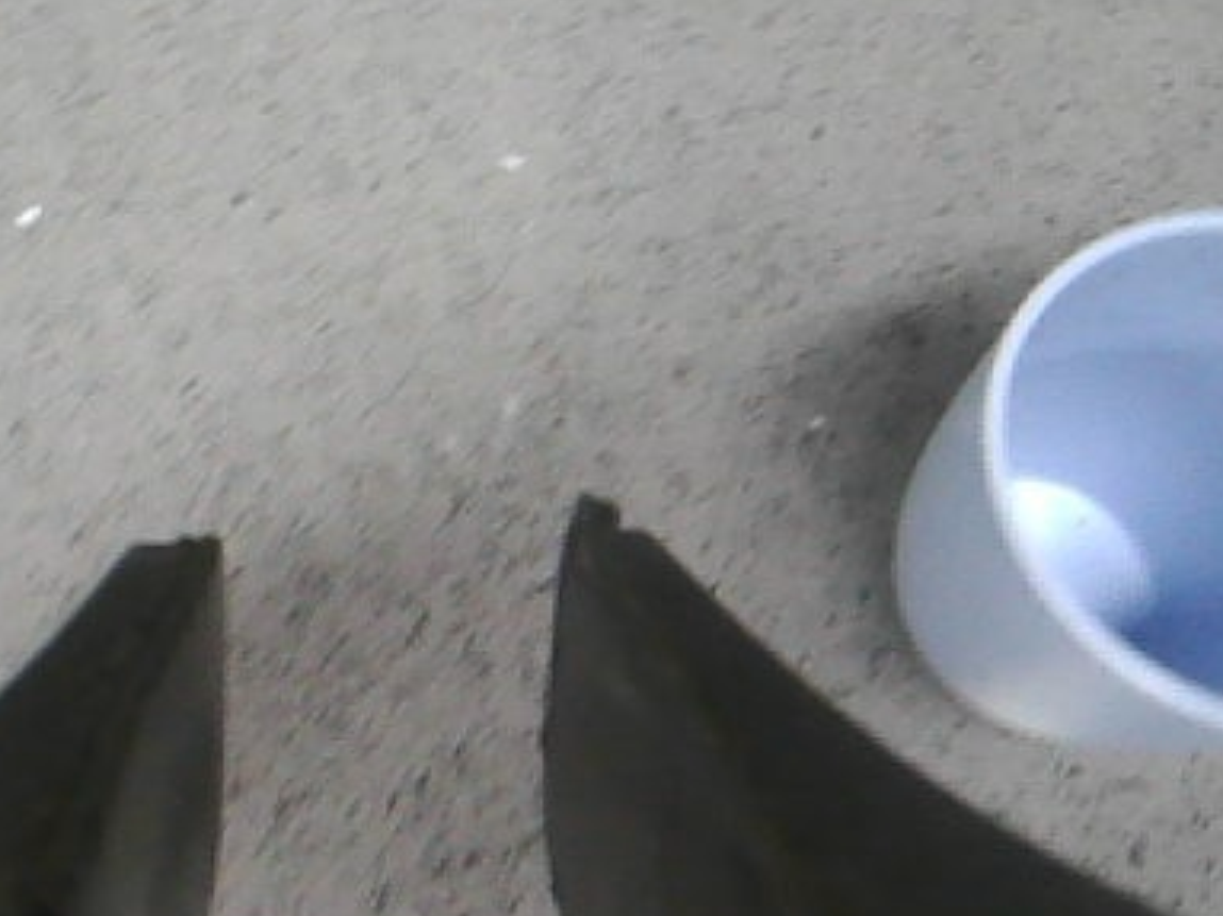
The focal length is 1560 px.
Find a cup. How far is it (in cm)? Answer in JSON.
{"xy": [1151, 521], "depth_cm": 30.7}
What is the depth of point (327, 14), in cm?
37.6
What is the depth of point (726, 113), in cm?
36.1
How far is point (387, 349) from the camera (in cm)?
34.3
